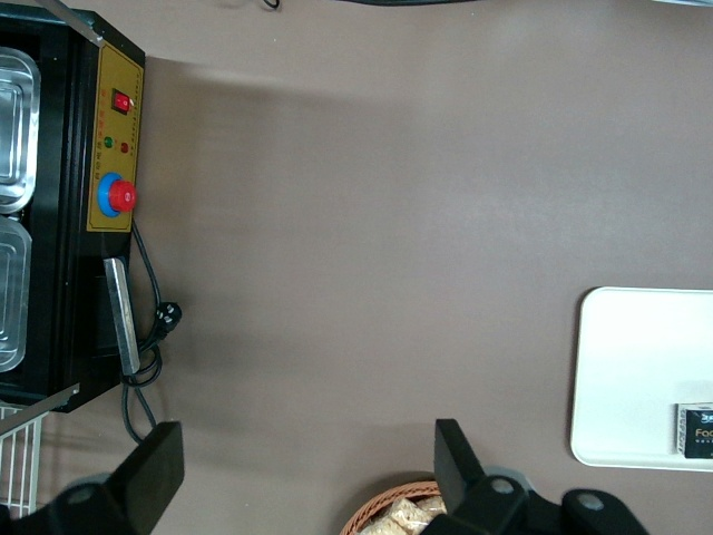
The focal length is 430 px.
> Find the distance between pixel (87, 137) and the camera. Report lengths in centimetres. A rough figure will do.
47
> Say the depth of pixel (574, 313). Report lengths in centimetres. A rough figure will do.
60
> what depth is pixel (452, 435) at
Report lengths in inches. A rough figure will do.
5
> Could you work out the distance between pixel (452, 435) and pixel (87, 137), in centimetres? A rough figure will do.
51
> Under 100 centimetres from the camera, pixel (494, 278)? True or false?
true
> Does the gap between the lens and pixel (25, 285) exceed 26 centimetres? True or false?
true
